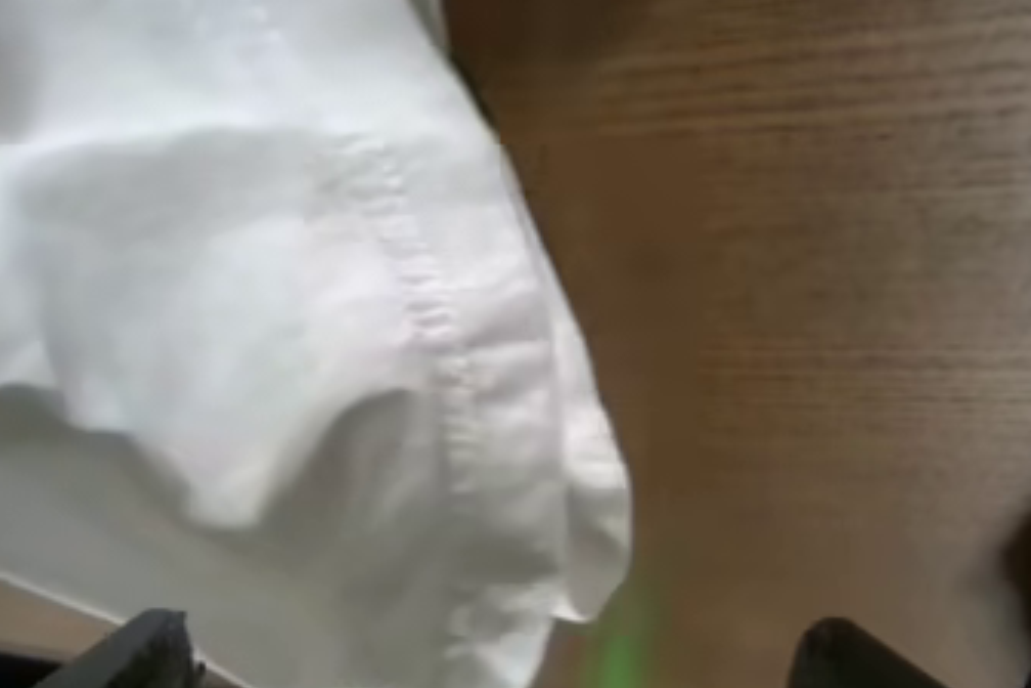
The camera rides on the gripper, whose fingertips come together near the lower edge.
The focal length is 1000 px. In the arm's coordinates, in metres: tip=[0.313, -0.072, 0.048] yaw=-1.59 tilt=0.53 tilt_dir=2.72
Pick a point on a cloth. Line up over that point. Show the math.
Cloth: at (32, 259)
Where the gripper would land: (595, 217)
Gap right in the picture ~ -0.077 m
Gap up in the picture ~ -0.010 m
Picture right, in the arm's axes = (cos(yaw), sin(yaw)) = (cos(-1.59), sin(-1.59)) = (-0.019, -1.000)
Picture up, in the arm's axes = (-sin(yaw), cos(yaw)) = (1.000, -0.019)
Move = gap right * picture right + gap up * picture up = -0.077 * (-0.019, -1.000) + (-0.010) * (1.000, -0.019) = (-0.009, 0.077) m
New position = tip + move = (0.313, -0.072) + (-0.009, 0.077) = (0.304, 0.005) m
Length of the move = sqrt((-0.009)**2 + 0.077**2) = 0.078 m
Lined up before moving (within 0.02 m)? 0.078 >= 0.02, so no
